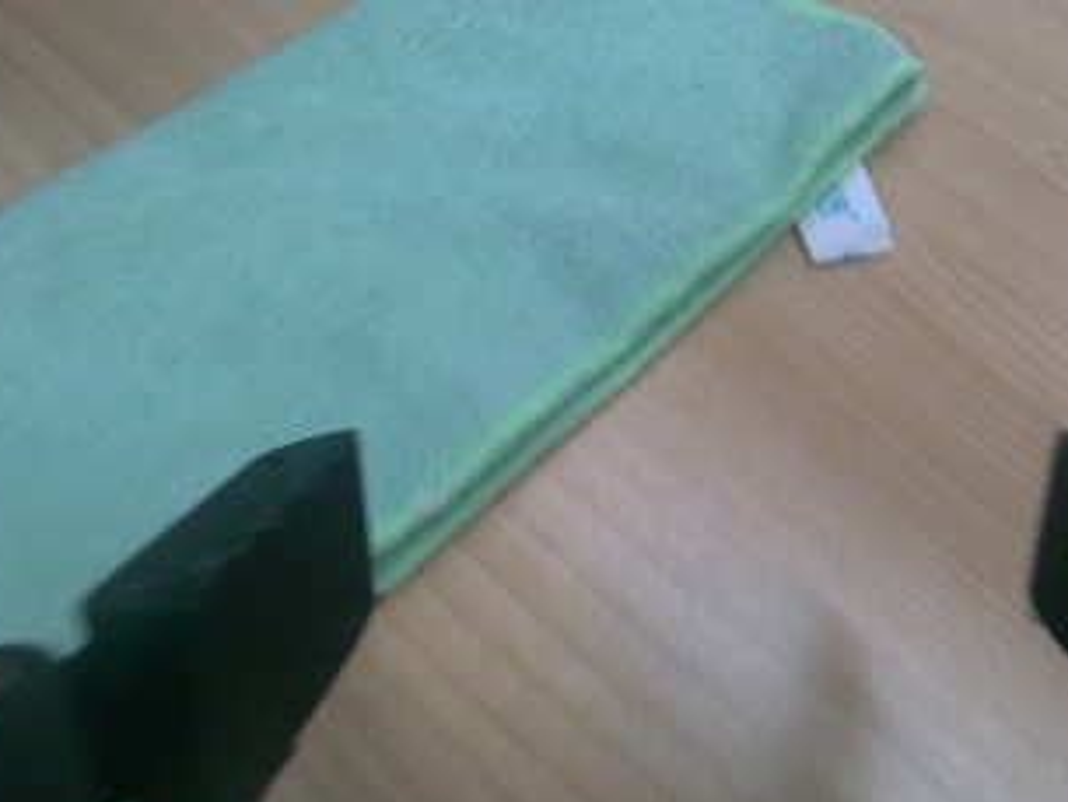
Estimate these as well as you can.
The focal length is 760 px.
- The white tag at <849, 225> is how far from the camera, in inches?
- about 7.0 inches
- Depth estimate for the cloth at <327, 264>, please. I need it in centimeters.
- about 17.0 centimeters
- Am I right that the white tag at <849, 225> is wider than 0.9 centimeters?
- yep
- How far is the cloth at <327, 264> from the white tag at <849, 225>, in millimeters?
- about 120 millimeters
